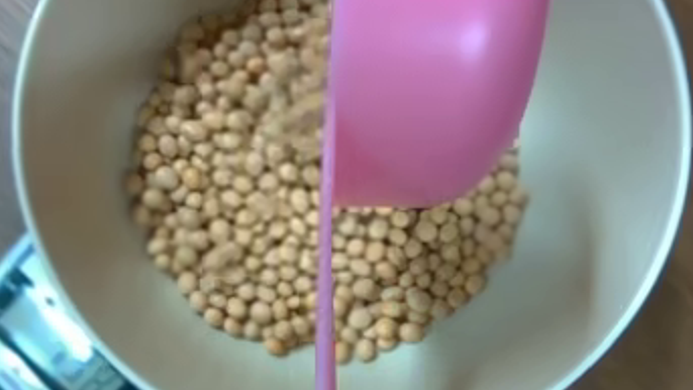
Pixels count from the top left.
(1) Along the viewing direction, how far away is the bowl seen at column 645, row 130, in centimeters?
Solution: Around 17.4 cm.
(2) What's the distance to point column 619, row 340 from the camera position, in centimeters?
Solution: Close to 25.6 cm.
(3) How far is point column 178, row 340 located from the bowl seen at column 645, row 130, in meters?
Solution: I'd say 0.139 m.
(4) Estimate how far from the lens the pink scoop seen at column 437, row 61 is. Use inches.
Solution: 4.6 in or so.
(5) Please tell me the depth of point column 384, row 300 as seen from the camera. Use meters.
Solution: Approximately 0.209 m.
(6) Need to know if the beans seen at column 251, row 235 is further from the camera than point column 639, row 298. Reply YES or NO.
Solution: YES
